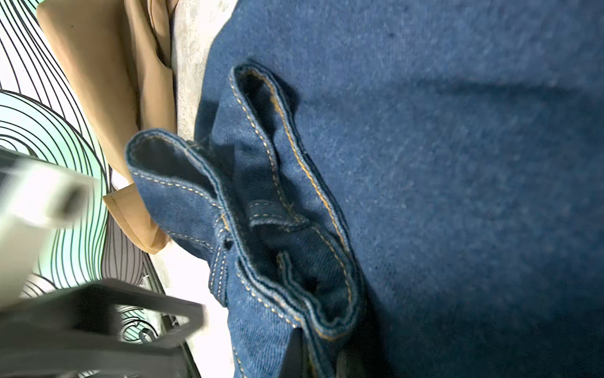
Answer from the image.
Please give distance of the spot at 128,292 from the tan-brown skirt at pixel 101,62. Report lengths in mm. A rough figure will do.
~236 mm
What's the depth of the tan-brown skirt at pixel 101,62 in this frame, in mm? A rough figure will do.
It's about 290 mm away.
What depth would a depth sensor at the camera report for the spot at 128,292, in mm? A rough figure will do.
Close to 185 mm.
How far away from the viewer does the spot at 280,130 sit, in mm? A rough figure will do.
It's roughly 115 mm from the lens.
Judging from the image, how far is the spot at 463,107 from the spot at 258,75, in mm? A rough figure will do.
Roughly 86 mm.
What's the z-distance of the spot at 154,118 from the camera, in mm? A rough figure will do.
Roughly 298 mm from the viewpoint.
How much further from the camera does the spot at 258,75 appear to be than the spot at 463,107, in mm? A rough figure will do.
About 59 mm further away.
Find the distance between the spot at 271,169 and the camera. Report lengths in mm. A rough figure will do.
It's roughly 118 mm from the lens.
